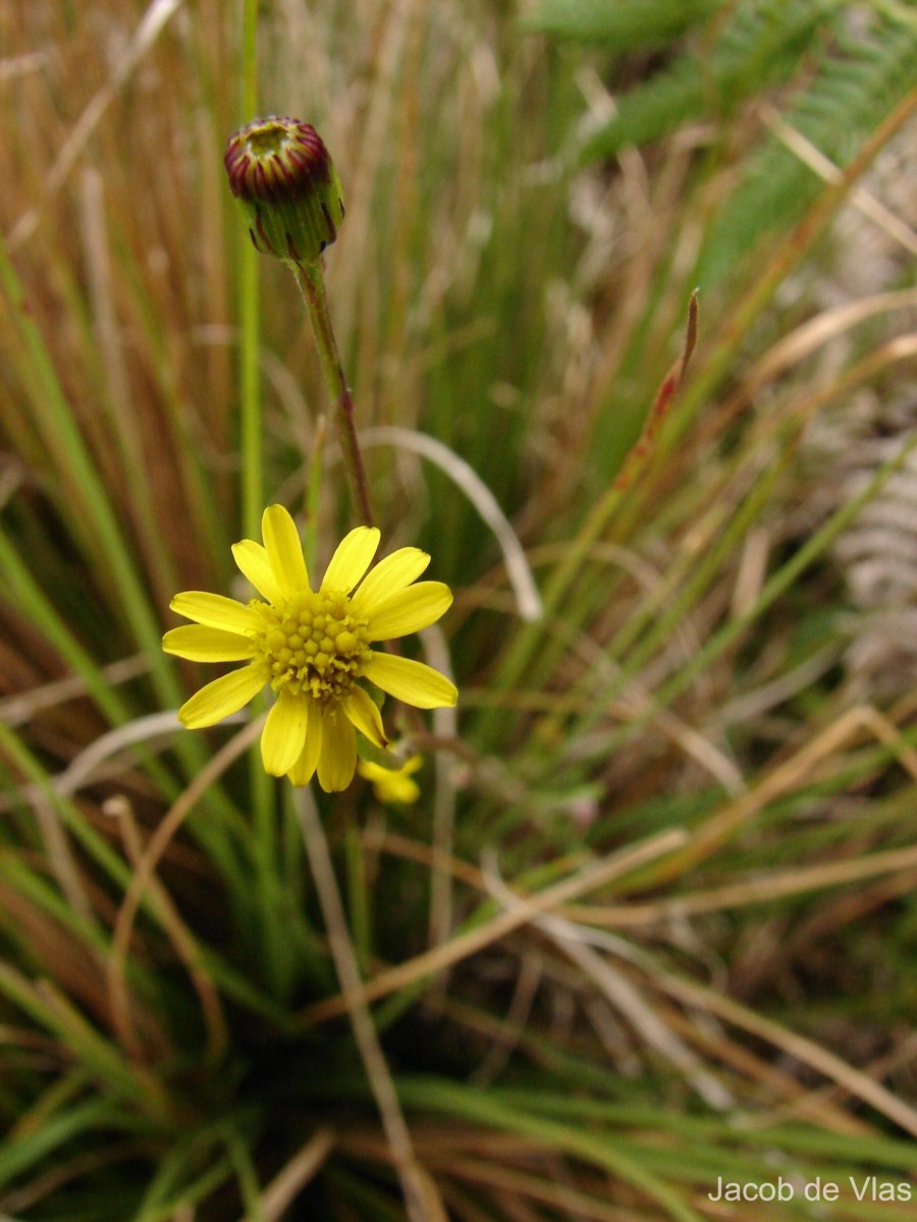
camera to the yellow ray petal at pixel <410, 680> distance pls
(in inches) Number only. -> 4
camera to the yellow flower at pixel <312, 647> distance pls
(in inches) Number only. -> 4
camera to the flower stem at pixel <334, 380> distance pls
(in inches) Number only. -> 3
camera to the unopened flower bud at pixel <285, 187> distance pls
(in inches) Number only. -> 3
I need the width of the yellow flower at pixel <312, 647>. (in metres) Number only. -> 0.02
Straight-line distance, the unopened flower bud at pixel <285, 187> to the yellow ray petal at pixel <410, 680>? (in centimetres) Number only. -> 4
